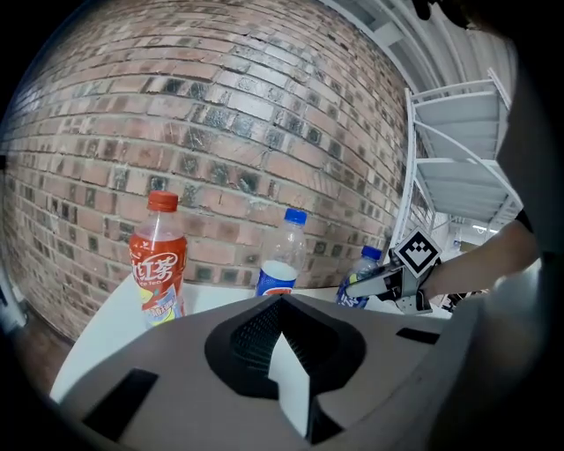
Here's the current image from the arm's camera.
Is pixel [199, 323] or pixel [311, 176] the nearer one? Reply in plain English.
Pretty sure it's pixel [199, 323].

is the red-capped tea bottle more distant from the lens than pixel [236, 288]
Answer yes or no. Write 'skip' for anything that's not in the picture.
No

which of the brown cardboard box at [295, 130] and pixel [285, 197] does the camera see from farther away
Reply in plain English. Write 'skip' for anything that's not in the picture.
skip

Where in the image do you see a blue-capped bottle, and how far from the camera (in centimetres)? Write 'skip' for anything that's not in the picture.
[282, 256], 18 centimetres

